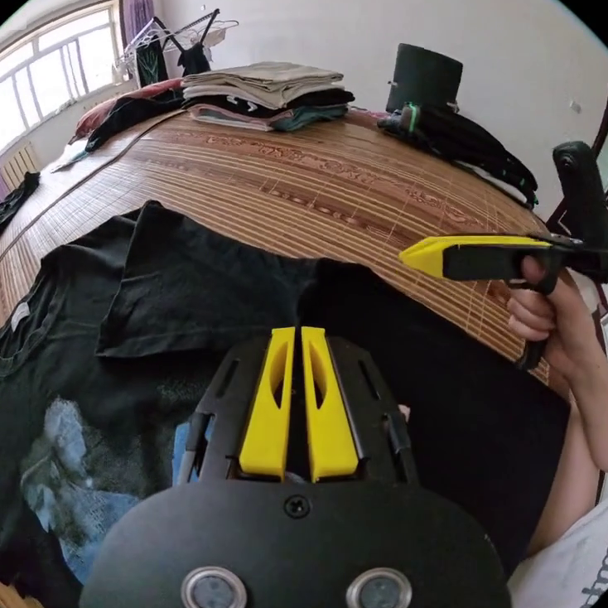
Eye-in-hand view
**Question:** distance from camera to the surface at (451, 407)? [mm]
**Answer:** 218 mm

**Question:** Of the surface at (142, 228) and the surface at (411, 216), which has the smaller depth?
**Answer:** the surface at (142, 228)

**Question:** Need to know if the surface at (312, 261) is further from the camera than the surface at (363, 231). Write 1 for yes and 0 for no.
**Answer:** 0

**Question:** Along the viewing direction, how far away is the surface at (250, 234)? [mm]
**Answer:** 375 mm

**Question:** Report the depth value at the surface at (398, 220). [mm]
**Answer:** 383 mm

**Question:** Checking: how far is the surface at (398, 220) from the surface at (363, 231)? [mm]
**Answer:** 72 mm

